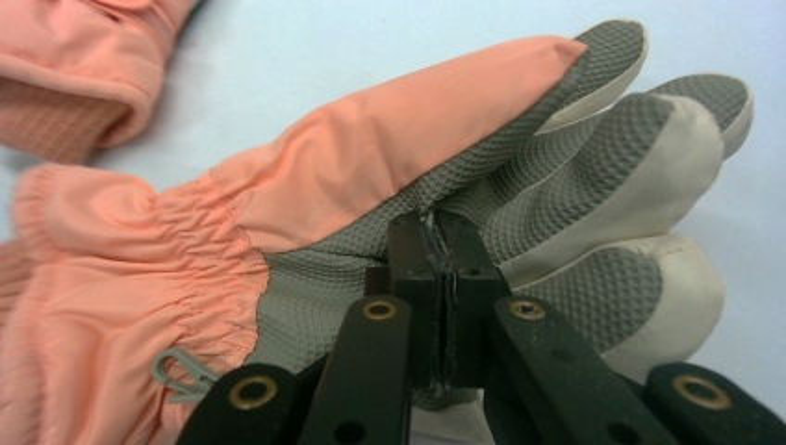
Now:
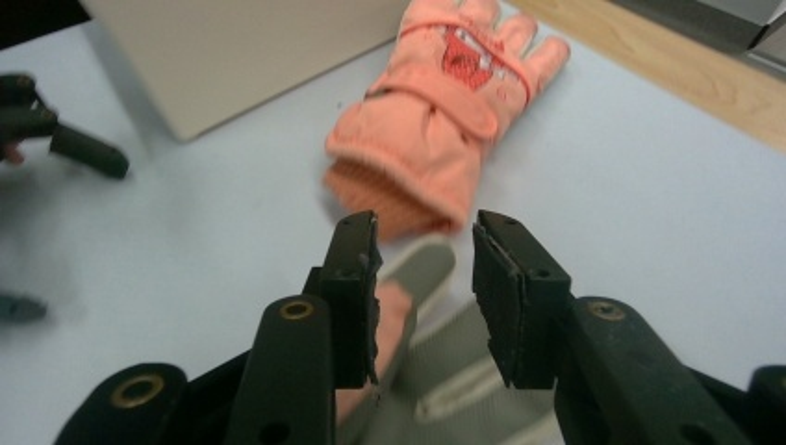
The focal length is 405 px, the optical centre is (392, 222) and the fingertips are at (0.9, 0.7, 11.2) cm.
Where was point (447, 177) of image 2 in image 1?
[94, 58]
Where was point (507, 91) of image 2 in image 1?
out of view
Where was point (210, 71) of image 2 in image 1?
out of view
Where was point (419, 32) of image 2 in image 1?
out of view
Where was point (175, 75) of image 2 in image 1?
out of view
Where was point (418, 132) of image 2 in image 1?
[29, 19]
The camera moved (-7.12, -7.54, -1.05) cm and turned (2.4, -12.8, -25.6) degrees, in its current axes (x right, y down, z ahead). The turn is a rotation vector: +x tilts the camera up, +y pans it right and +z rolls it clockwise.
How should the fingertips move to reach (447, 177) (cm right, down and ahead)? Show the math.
Same point in image 1: (94, 58)
Lens distortion: small
With the camera's turn undone = (94, 58) rotated by (-2.4, 12.8, 25.6) degrees = (297, 12)
Disparity in y = 12 - 177 = -165 px
Pixels from centre = 12 - 222 = -210 px
Depth = (focal length × move down - pixels from centre × move ahead) / disparity = (405 × (-7.54) - (-210) × (-1.05)) / (-165) = (-3053.7 - 220.5) / (-165) = -3274.2 / (-165) = 19.8 cm
Right of the camera = (x - centre x) × depth / focal length = (447 - 392) × 19.8 / 405 = 2.7 cm
Down from the camera = (y - centre y) × depth / focal length = (177 - 222) × 19.8 / 405 = -2.2 cm
Offset = (right, down, depth) - fingertips = (2.7, -2.2, 19.8) - (0.9, 0.7, 11.2) = (1.8, -2.9, 8.6) cm
If I closed now, would that point be between the fingertips? no
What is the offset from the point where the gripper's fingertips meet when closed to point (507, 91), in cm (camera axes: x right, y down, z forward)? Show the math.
Same point in image 1: out of view, so can't triangulate
Depth by eye ≈ 22.8 cm
Right of the camera = (x - centre x) × depth / focal length = (507 - 392) × 22.8 / 405 = 6.5 cm
Down from the camera = (y - centre y) × depth / focal length = (91 - 222) × 22.8 / 405 = -7.4 cm
Offset = (right, down, depth) - fingertips = (6.5, -7.4, 22.8) - (0.9, 0.7, 11.2) = (5.6, -8.1, 11.6) cm
If I closed now, would that point be between the fingertips? no
